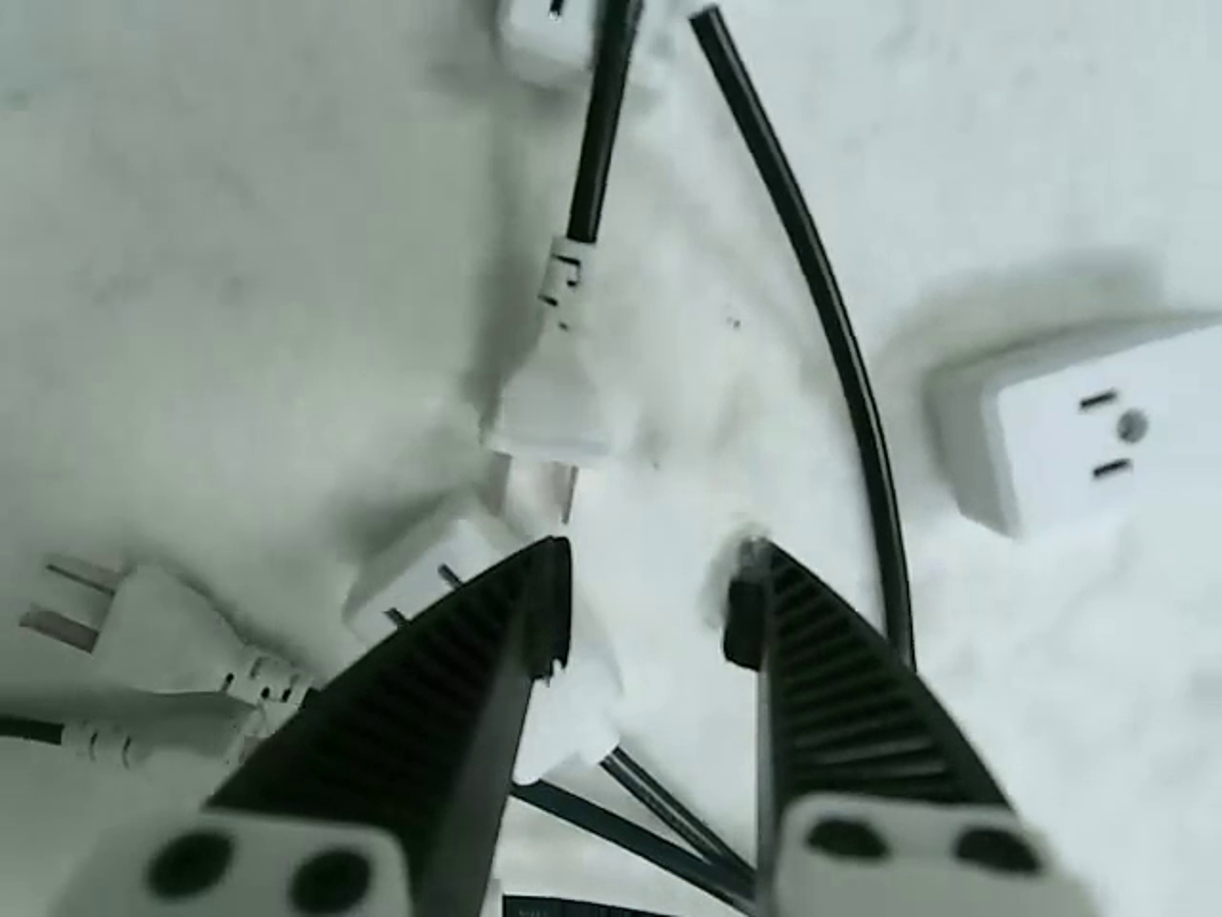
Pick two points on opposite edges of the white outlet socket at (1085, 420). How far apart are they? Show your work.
True span ≈ 3.5 cm
Edge pixels: (1066, 329), (1105, 512)
Apparent span = √((1105 - 1066)² + (512 - 329)²) = 187 px
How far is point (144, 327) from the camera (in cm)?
15.7
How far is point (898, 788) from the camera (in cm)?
8.3
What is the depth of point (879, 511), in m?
0.164
